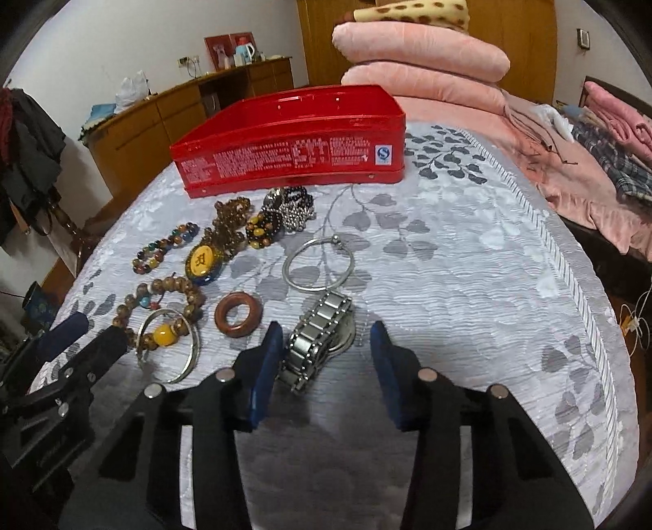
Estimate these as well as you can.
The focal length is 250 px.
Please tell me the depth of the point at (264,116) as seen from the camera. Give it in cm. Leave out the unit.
37.4
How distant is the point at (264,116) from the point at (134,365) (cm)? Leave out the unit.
41.7
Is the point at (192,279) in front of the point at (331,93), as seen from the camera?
Yes
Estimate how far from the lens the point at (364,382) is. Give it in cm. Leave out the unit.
11.4
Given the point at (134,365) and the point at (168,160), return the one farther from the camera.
point at (168,160)
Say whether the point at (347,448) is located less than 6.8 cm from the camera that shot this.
No
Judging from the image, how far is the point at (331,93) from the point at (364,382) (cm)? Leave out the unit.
41.3
